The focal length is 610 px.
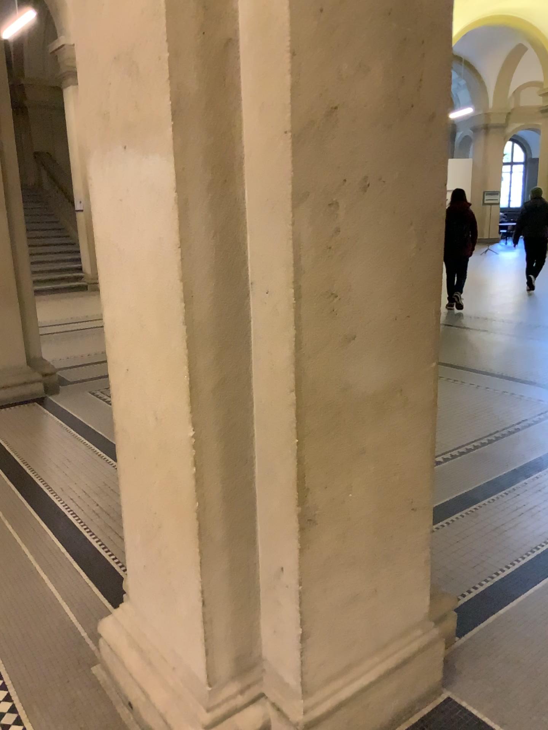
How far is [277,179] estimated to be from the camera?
4.41 ft

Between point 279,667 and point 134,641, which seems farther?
point 134,641

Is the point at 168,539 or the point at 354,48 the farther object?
the point at 168,539

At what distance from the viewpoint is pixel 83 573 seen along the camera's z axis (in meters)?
2.69

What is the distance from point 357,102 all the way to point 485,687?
1858mm

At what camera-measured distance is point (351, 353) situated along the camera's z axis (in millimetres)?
1512

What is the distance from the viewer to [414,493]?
1.79m

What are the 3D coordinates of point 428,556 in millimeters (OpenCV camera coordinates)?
(703, 902, 2740)

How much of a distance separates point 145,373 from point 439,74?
1.09 metres

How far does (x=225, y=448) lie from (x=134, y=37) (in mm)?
1016

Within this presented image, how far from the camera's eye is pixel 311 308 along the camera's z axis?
4.68 feet

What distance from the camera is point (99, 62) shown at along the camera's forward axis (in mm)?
1579

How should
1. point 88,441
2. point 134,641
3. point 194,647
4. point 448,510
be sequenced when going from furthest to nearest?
point 88,441
point 448,510
point 134,641
point 194,647

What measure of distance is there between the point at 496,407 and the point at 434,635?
294 centimetres

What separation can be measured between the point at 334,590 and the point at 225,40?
1397 mm

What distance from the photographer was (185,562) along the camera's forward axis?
1653 mm

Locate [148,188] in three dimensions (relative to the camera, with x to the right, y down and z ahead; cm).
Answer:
(-30, -41, 146)

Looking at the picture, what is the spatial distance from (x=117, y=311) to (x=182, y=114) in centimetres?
64

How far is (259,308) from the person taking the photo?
147 cm

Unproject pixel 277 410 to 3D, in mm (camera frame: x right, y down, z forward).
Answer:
(10, 134, 1506)

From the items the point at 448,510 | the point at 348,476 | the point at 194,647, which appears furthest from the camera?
the point at 448,510

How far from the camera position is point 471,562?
106 inches
